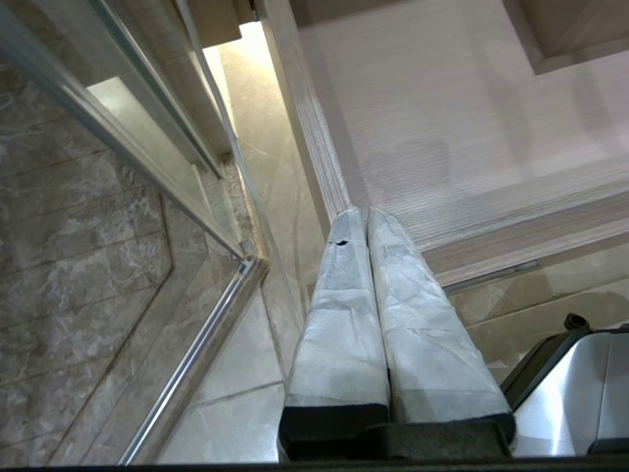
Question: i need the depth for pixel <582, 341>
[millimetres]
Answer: 365 millimetres

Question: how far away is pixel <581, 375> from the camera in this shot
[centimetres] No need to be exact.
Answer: 36 centimetres

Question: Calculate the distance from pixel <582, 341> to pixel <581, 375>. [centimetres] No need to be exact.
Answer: 3 centimetres

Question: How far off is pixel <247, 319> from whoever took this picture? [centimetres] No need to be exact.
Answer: 62 centimetres

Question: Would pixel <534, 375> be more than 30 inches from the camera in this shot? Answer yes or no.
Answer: no

